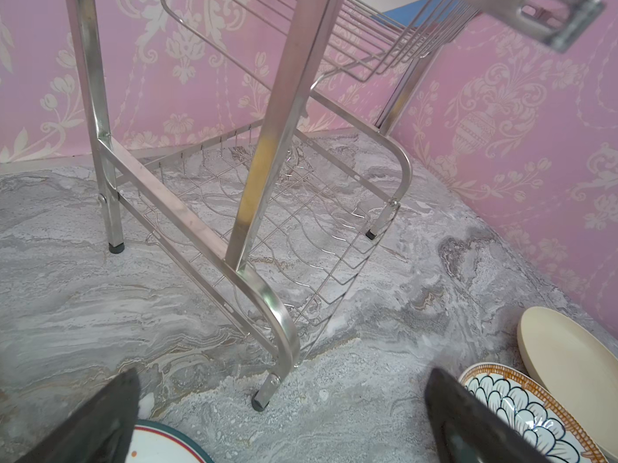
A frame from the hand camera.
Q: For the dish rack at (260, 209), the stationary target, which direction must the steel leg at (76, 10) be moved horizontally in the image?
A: Right
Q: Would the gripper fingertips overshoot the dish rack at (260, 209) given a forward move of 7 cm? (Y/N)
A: N
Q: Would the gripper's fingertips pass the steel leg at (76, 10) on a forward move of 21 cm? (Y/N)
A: Y
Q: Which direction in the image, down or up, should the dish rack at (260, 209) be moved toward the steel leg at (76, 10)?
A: Up
